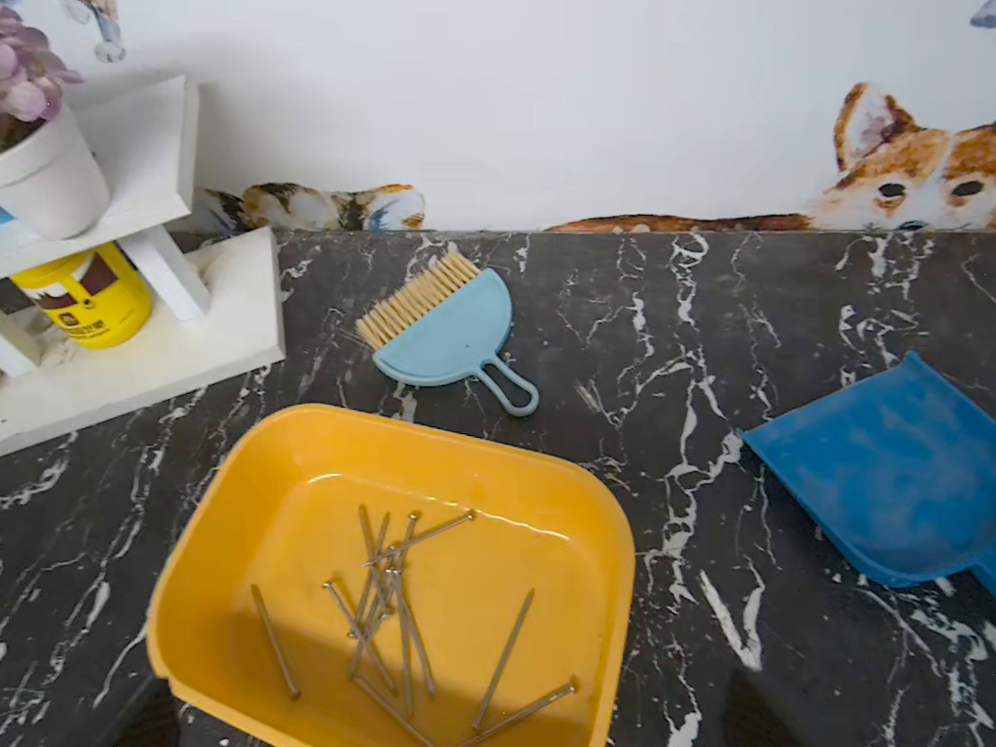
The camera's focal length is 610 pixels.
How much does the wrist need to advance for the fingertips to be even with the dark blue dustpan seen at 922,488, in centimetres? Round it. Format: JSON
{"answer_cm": 22}
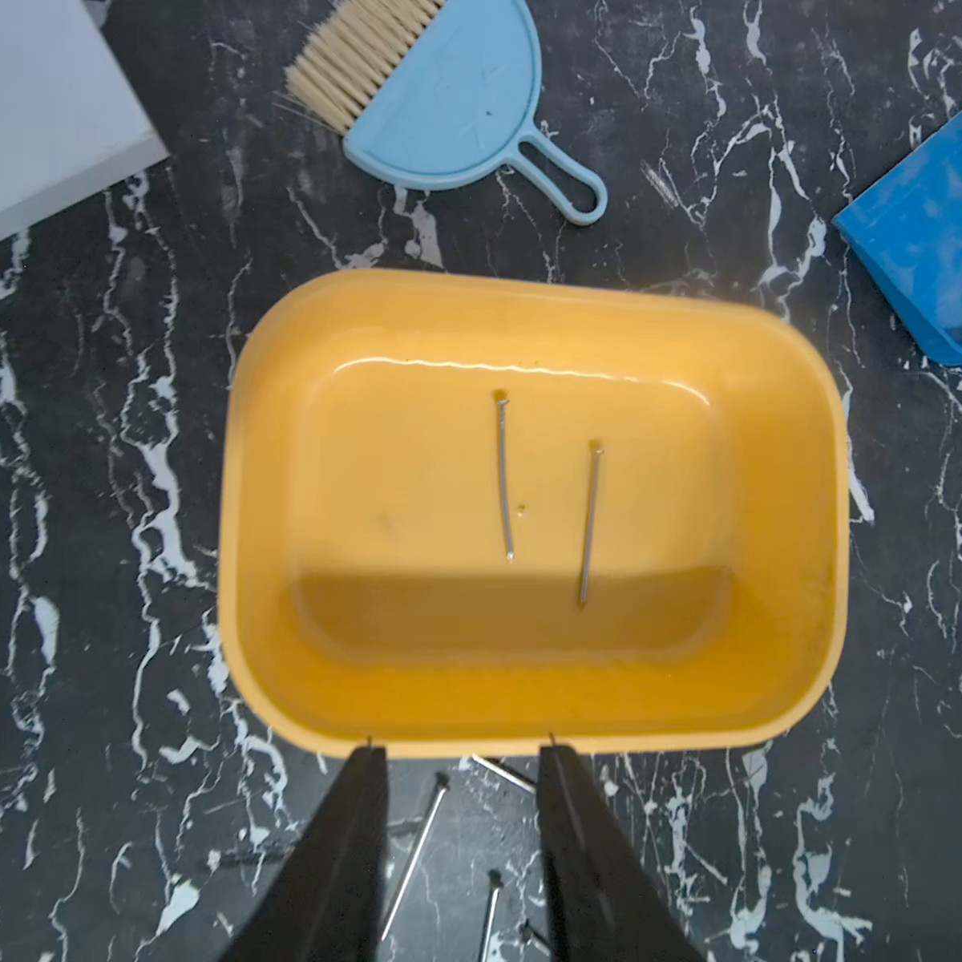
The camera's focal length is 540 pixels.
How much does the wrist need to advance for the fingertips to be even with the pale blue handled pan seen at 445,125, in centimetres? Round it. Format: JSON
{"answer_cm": 24}
